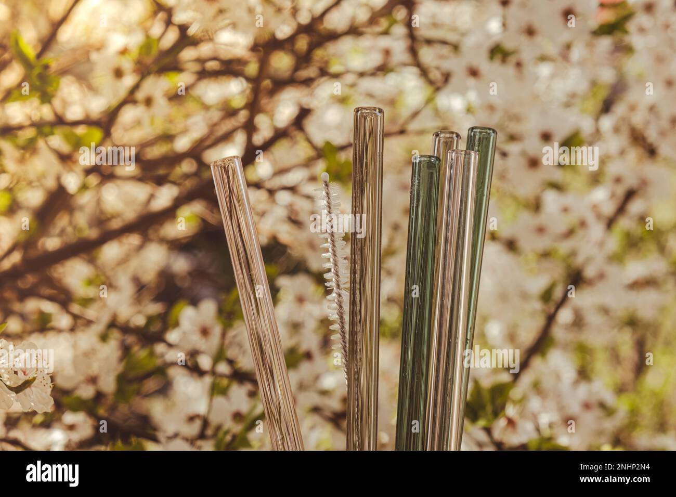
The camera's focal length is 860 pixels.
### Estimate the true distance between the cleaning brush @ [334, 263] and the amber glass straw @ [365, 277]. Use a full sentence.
The estimated distance from the amber glass straw @ [365, 277] to the cleaning brush @ [334, 263] is 1.6 centimeters.

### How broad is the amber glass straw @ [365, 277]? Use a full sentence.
For the amber glass straw @ [365, 277], the width is 0.8 centimeters.

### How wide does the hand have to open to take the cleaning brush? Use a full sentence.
To grasp the cleaning brush, the gripper must open about 0.7 centimeters.

